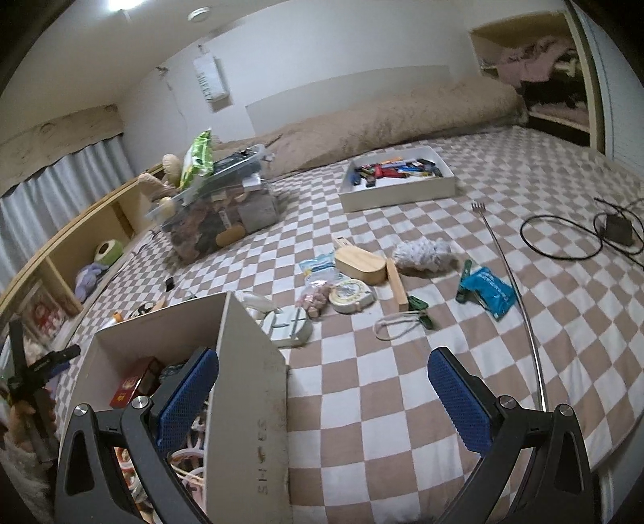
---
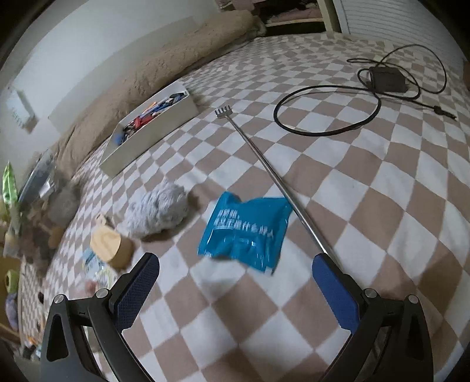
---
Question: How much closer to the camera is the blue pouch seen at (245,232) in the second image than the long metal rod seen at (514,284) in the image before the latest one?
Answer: 4.3in.

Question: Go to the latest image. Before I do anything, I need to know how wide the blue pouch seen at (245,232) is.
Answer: Approx. 2.5in.

